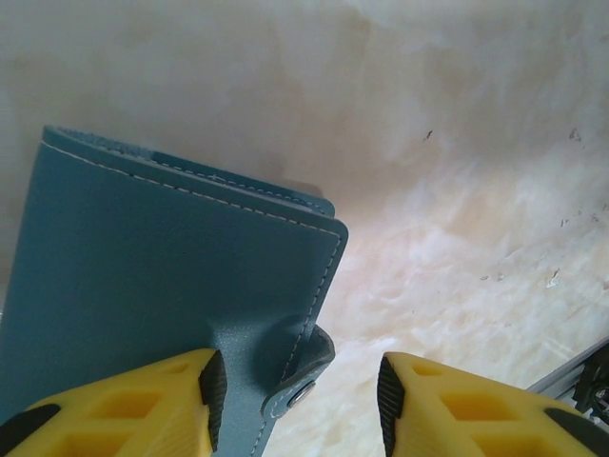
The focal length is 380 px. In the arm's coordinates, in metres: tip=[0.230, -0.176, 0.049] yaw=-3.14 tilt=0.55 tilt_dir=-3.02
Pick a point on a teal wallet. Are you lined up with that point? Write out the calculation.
Teal wallet: pixel (155, 256)
Spot straight below the gripper: (281, 344)
Gap right in the picture ≈ -0.027 m
Gap up in the picture ≈ 0.030 m
Picture right, in the arm's axes = (cos(yaw), sin(yaw)) = (cos(-3.14), sin(-3.14)) = (-1.000, -0.002)
Picture up, in the arm's axes = (-sin(yaw), cos(yaw)) = (0.002, -1.000)
Move = gap right × picture right + gap up × picture up = -0.027 × (-1.000, -0.002) + 0.030 × (0.002, -1.000) = (0.027, -0.030) m
New position = tip + move = (0.230, -0.176) + (0.027, -0.030) = (0.257, -0.206) m
Length of the move = √(0.027² + (-0.030)²) = 0.040 m
Lined up (within 0.02 m)? 0.040 ≥ 0.02, so no
